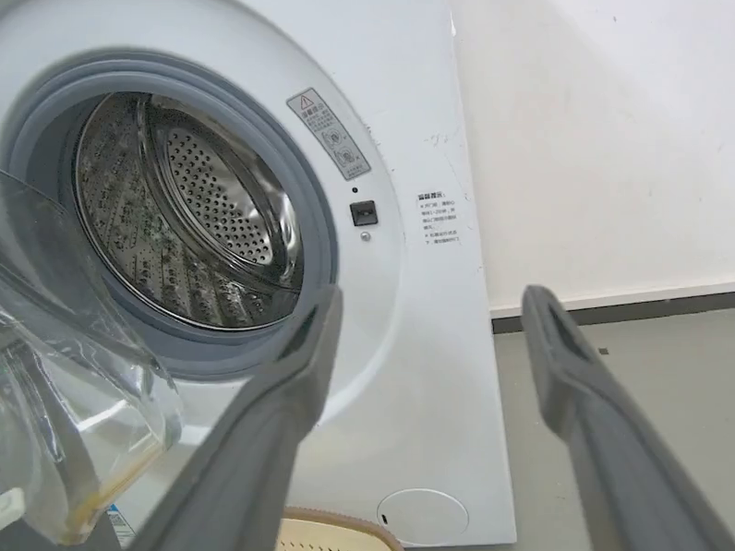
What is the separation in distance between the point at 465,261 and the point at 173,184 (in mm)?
644

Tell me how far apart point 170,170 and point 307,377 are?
85.0cm

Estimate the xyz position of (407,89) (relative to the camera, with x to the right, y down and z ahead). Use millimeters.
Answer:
(31, -143, 347)

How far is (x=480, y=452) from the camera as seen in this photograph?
500 mm

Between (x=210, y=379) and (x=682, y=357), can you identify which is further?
(x=682, y=357)

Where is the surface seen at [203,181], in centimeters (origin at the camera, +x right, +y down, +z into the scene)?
(-28.9, -16.8, 84.3)

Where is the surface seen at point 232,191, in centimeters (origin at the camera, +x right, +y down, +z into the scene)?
(-24.0, -15.1, 84.6)

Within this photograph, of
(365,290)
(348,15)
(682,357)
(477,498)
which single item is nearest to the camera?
(348,15)

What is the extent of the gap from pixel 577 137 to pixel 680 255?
33.7 cm

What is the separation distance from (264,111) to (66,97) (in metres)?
0.180

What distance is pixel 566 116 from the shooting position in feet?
2.588

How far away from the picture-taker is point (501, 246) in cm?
92.1

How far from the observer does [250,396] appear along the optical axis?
0.082 metres

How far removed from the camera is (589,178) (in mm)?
827

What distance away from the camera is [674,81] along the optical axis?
2.392ft

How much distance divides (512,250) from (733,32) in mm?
537

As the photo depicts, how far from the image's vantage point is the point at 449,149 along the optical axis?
0.359 metres

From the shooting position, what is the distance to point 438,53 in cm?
33.2

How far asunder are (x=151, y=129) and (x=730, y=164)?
1053mm

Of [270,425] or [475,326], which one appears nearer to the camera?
[270,425]

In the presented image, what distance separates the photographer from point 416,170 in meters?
0.372

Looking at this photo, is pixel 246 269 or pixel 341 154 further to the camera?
pixel 246 269

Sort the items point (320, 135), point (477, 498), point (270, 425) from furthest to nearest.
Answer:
point (477, 498) > point (320, 135) > point (270, 425)
